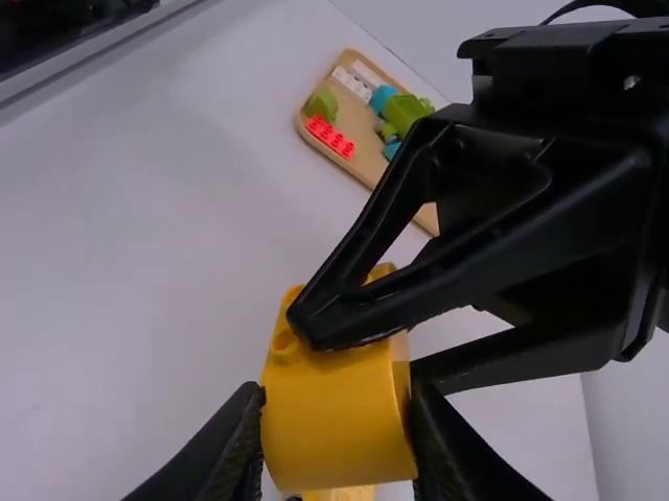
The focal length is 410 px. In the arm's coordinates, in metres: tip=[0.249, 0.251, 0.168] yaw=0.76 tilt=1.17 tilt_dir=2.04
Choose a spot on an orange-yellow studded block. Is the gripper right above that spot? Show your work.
Orange-yellow studded block: pixel (332, 428)
Spot straight below the gripper: (338, 405)
Offset right in the image ≈ -0.008 m
Offset up in the image ≈ -0.009 m
Image right, in the arm's axes = (cos(yaw), sin(yaw)) = (cos(0.76), sin(0.76)) = (0.725, 0.689)
Image up, in the arm's axes = (-sin(yaw), cos(yaw)) = (-0.689, 0.725)
Move = offset right · image right + offset up · image up = -0.008 · (0.725, 0.689) + (-0.009) · (-0.689, 0.725) = (0.000, -0.012) m
Goal = tip + move = (0.249, 0.251) + (0.000, -0.012) = (0.249, 0.239) m
Distance to move = √(0.000² + (-0.012)²) = 0.012 m
Lined up (within 0.02 m)? 0.012 < 0.02, so yes
